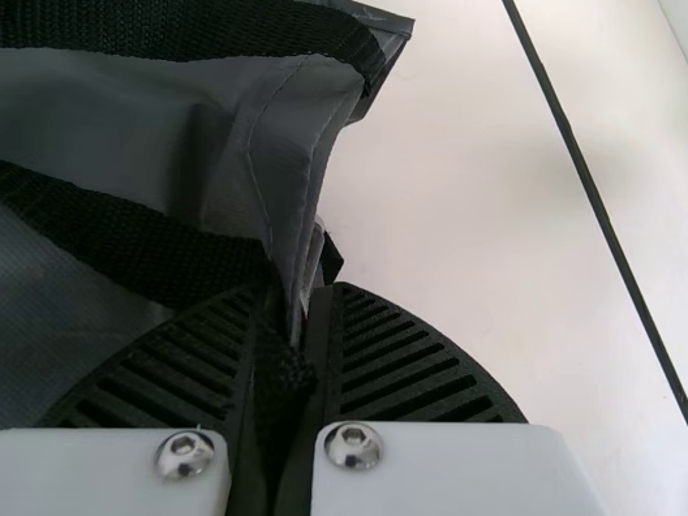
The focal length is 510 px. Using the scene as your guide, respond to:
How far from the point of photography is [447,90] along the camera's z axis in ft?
1.47

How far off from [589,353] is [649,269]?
0.14 meters

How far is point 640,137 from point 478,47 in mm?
229

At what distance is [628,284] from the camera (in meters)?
0.49

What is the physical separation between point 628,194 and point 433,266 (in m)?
0.28

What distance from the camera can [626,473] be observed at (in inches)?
16.92

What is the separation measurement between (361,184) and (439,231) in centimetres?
7.5

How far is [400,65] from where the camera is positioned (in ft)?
1.41

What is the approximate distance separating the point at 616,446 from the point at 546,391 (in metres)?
0.09

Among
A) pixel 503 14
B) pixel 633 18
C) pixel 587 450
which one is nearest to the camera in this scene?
pixel 587 450

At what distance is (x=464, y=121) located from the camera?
0.45m

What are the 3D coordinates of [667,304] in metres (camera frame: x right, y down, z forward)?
(0.325, 0.046, 0.514)

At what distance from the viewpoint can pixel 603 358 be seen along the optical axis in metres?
0.45

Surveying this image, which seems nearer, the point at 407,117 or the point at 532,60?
the point at 407,117

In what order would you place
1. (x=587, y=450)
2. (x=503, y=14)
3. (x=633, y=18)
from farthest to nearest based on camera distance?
(x=633, y=18) → (x=503, y=14) → (x=587, y=450)

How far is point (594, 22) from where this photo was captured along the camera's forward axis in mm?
588

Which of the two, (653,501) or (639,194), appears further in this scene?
(639,194)

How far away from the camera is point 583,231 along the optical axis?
0.48 m

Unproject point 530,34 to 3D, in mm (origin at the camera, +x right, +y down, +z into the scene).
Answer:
(194, -233, 527)

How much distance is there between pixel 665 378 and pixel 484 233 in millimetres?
237

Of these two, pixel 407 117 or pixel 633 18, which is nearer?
pixel 407 117

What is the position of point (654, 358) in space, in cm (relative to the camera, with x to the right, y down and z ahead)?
(29.3, 9.5, 48.3)

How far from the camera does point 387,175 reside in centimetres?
39.5
